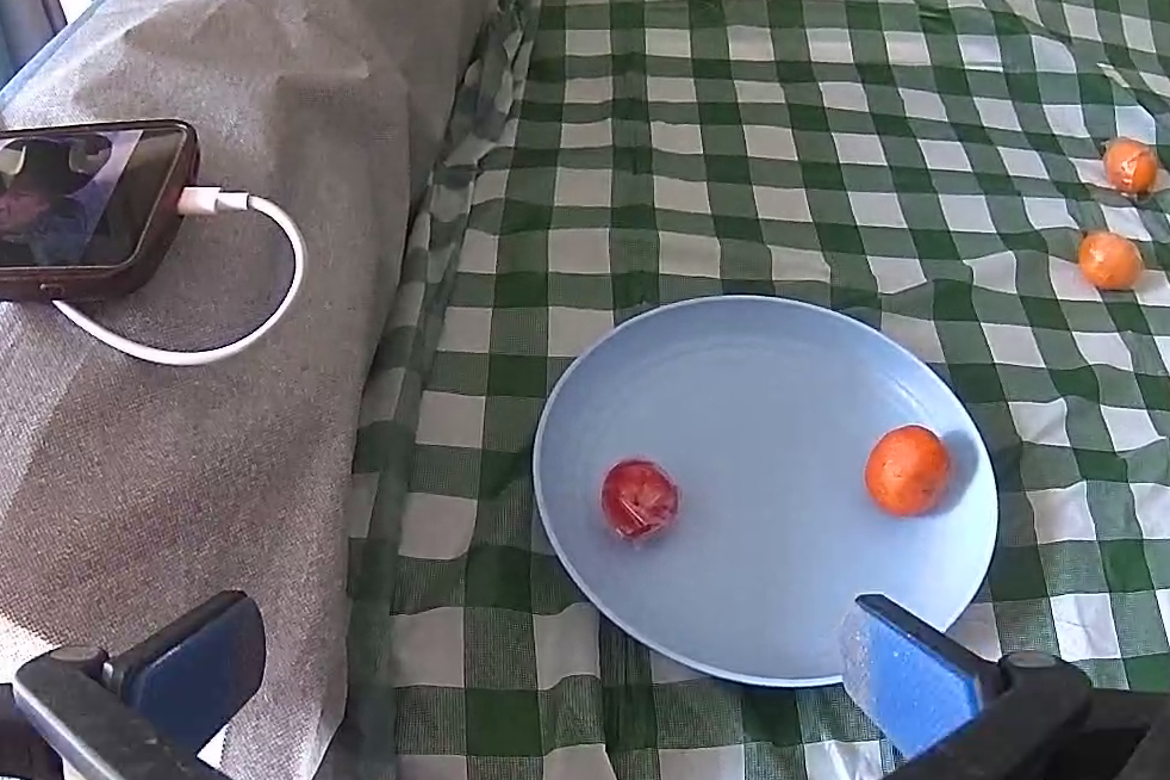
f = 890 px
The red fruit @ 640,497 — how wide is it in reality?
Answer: ~0.030 meters
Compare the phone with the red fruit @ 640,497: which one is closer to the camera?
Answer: The phone
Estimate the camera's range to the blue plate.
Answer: ~0.402 meters
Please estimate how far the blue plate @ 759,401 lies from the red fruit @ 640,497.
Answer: ~0.091 meters
